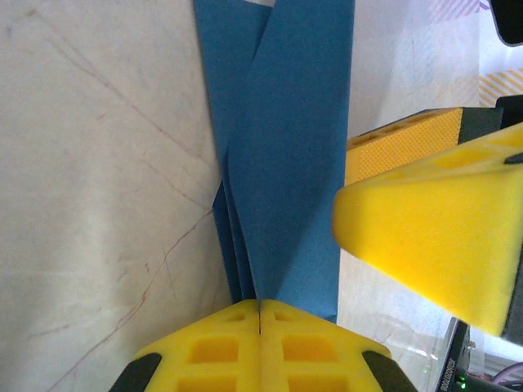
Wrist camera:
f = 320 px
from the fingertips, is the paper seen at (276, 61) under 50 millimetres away no
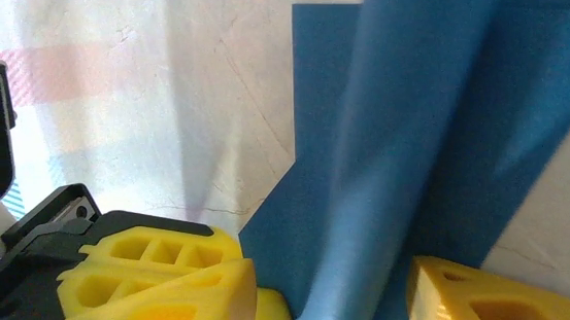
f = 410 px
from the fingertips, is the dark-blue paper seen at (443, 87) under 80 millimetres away yes
